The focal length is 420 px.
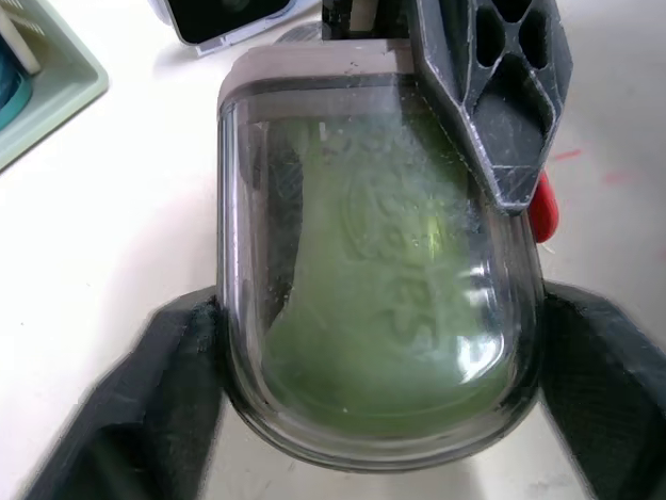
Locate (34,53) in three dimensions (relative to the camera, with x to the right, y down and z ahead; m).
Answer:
(-0.255, -0.168, 0.357)

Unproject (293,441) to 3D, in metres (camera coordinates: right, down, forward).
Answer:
(-0.007, 0.035, 0.075)

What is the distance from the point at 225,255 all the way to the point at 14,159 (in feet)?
1.145

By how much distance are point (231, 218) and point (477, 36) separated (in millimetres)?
55

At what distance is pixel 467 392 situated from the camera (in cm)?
7.3

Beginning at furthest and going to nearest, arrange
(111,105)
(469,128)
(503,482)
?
(111,105) > (503,482) > (469,128)

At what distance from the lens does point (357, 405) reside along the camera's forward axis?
0.073 metres

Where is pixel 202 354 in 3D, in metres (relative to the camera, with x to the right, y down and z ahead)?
(-0.024, 0.020, 0.078)

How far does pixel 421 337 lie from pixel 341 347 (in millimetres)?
14

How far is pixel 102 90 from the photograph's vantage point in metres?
0.343

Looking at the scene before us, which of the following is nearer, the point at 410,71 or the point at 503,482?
the point at 410,71

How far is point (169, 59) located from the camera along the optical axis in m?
0.335

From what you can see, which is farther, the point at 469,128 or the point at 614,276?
the point at 614,276

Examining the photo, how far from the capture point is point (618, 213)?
14.2cm

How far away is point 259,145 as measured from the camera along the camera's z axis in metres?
0.083

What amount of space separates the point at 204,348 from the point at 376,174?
4.6cm

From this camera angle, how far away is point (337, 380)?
0.073 meters

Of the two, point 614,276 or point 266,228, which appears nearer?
point 266,228

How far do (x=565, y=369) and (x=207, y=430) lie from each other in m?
0.068

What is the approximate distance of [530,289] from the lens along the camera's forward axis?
8.0 centimetres

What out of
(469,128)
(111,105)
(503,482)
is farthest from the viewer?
(111,105)

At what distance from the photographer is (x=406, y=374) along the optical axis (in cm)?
7.3
